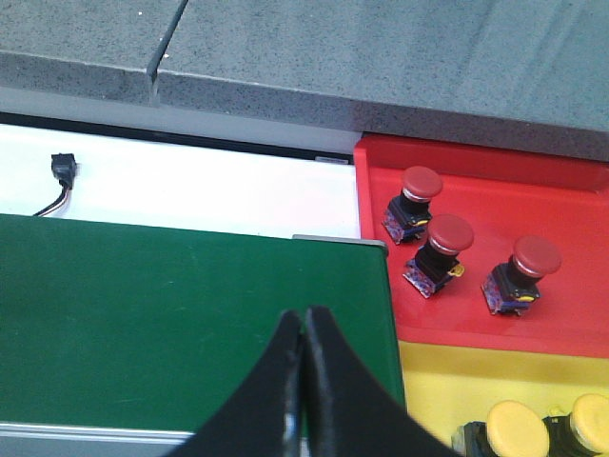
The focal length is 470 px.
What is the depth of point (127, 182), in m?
0.483
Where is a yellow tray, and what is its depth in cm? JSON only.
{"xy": [453, 385], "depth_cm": 37.9}
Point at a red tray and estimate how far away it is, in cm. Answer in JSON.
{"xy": [512, 194], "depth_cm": 53.8}
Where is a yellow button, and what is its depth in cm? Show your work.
Location: (517, 433)
Edge pixels: (486, 428), (545, 428)
Size in the image = 545 - 486 = 59 px
Actual size ≈ 3.6 cm
Distance from the camera = focal length * actual size / size in the image = 470 * 3.6 / 59 = 28.7 cm
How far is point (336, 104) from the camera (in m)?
0.472
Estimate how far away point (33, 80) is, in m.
0.464
